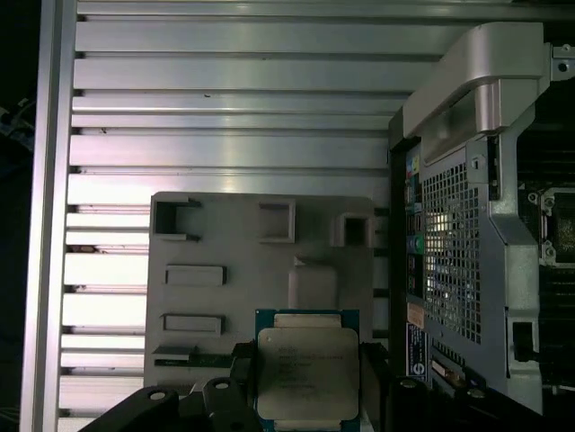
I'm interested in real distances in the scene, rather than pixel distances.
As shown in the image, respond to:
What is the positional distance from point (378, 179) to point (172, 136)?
0.210m

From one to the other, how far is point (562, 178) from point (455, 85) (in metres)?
0.210

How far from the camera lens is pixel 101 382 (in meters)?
0.343

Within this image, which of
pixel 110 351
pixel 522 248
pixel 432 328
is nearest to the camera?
pixel 522 248

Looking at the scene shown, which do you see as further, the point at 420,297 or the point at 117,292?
the point at 117,292

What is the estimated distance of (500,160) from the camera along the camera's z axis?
19.9cm

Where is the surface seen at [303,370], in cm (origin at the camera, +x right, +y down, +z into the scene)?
(0.6, 6.1, 14.4)

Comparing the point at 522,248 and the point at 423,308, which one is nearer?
the point at 522,248

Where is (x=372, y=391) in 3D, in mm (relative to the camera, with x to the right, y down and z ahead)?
(29, 59, 122)

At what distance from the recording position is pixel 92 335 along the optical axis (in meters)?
0.345

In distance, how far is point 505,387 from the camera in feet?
0.586

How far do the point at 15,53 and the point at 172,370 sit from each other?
4.411ft

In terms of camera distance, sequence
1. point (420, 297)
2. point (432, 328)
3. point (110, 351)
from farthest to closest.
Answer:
point (110, 351) > point (420, 297) > point (432, 328)

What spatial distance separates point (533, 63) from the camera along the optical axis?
186 millimetres

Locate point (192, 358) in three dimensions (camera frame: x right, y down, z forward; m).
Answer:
(-0.087, 0.127, 0.325)

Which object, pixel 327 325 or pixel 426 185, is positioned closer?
pixel 327 325

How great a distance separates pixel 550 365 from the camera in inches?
11.40

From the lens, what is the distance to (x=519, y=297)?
0.589ft

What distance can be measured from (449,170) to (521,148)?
0.146 metres

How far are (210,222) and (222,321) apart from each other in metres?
0.094

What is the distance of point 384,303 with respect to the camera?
1.131 feet

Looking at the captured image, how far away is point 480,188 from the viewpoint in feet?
0.674

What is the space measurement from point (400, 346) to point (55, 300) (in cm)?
33.5
